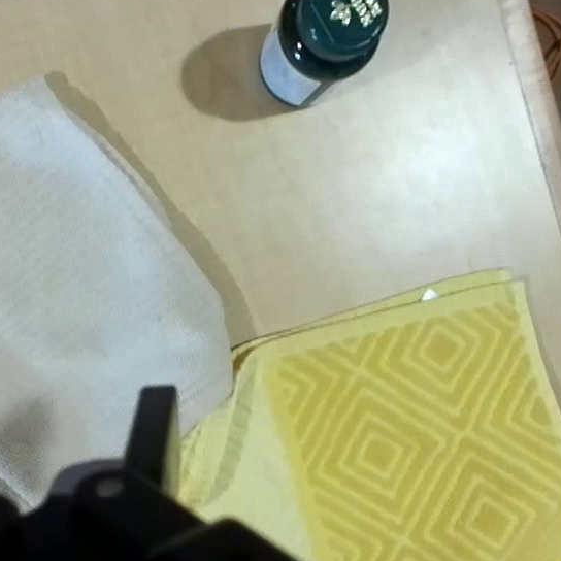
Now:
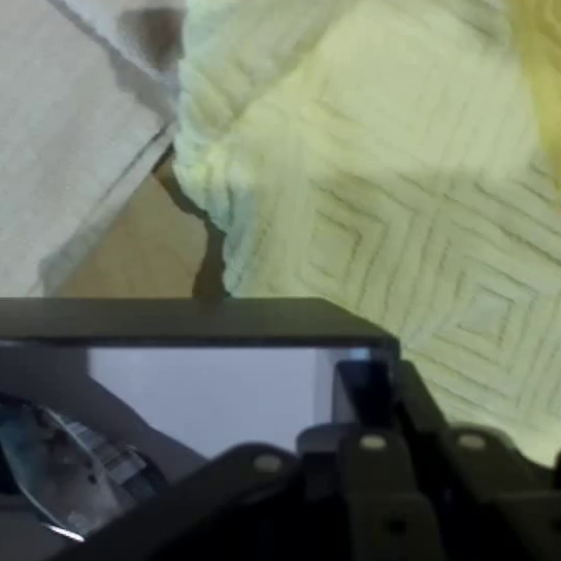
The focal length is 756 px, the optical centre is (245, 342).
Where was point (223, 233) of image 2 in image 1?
out of view
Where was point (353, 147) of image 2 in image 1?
hidden
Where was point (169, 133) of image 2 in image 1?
hidden
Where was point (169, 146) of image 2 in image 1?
hidden
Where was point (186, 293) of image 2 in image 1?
out of view
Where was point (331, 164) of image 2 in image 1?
hidden
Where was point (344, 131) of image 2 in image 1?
hidden
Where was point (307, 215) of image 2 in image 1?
out of view
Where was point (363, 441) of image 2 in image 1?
on the gripper
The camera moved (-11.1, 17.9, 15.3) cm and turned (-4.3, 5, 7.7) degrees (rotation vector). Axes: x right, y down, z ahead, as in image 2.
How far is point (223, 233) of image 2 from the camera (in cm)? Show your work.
In image 1: out of view, so can't triangulate
Estimated depth ≈ 31.0 cm
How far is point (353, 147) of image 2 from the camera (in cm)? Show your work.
In image 1: hidden, so can't triangulate
Estimated depth ≈ 31.2 cm
